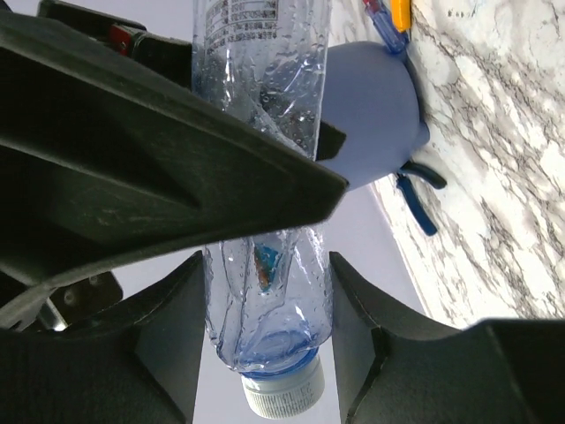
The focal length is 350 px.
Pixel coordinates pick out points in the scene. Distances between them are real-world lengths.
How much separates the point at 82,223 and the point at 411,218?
0.614 metres

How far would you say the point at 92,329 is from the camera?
0.232 feet

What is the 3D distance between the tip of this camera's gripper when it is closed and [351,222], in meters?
0.665

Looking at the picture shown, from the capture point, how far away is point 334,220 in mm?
797

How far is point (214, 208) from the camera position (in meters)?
0.087

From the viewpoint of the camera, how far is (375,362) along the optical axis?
7.3 centimetres

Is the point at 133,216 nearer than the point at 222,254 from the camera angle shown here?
Yes

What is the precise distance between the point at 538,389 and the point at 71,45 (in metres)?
0.095

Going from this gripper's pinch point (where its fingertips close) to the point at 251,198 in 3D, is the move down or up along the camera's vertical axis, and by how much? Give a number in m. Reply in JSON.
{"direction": "up", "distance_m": 0.023}

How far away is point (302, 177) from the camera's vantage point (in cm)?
8.1

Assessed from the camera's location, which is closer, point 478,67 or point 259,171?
point 259,171

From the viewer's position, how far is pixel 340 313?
115 millimetres

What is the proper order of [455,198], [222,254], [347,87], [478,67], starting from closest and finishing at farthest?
[222,254] < [478,67] < [347,87] < [455,198]

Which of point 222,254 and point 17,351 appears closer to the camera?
point 17,351

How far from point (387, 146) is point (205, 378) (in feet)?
1.900

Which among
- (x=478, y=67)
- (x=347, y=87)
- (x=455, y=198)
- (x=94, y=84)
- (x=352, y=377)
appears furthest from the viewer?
(x=455, y=198)

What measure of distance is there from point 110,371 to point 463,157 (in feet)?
1.474

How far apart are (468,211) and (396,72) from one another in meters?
0.203

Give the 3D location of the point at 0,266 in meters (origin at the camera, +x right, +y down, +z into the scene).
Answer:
(-0.076, 0.013, 0.091)

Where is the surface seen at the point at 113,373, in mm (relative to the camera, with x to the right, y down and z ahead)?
(-31, 29, 62)

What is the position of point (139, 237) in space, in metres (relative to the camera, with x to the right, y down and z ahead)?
(-0.039, 0.006, 0.091)

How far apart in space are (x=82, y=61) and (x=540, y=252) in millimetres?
419

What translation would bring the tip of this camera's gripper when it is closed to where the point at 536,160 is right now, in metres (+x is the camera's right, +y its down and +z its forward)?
(0.240, -0.071, 0.169)

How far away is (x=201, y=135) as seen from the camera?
3.13 inches

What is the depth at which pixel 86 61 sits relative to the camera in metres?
0.071

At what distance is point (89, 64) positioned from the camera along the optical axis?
0.234ft

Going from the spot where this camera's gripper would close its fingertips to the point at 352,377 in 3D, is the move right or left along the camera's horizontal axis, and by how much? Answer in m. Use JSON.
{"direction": "right", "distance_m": 0.026}
